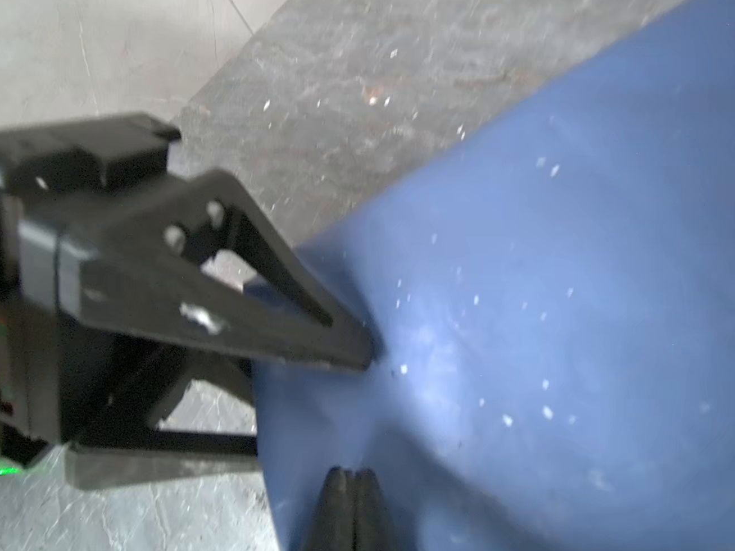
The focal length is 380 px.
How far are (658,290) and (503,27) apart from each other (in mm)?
248

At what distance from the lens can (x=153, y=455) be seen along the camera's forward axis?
0.385ft

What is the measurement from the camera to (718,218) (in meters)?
0.091

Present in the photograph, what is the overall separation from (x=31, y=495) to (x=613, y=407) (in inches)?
14.82

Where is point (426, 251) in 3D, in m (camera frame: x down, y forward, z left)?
(-0.007, 0.124, -0.019)

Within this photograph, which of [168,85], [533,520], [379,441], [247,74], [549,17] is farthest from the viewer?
[168,85]

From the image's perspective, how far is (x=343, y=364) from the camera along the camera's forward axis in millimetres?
112

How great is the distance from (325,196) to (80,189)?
7.40 inches

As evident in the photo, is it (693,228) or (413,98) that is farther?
(413,98)

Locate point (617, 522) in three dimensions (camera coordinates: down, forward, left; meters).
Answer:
(0.046, 0.077, -0.050)

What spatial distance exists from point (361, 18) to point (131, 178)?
33.6 centimetres

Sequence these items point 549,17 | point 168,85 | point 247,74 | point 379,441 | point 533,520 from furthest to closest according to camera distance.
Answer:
point 168,85 > point 247,74 > point 549,17 > point 379,441 > point 533,520

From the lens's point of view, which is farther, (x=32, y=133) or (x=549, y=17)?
(x=549, y=17)

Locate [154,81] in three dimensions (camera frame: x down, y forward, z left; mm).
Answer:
(-242, 492, 285)

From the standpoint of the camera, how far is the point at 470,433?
0.095 metres

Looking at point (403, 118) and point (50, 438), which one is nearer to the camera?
point (50, 438)

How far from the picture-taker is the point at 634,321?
89 mm

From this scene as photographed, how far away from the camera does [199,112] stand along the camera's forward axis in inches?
17.18

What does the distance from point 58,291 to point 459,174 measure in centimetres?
11.8

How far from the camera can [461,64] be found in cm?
27.2

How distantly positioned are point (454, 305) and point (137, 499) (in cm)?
23.6

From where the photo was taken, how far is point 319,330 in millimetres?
111

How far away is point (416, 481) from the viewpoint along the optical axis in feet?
0.312
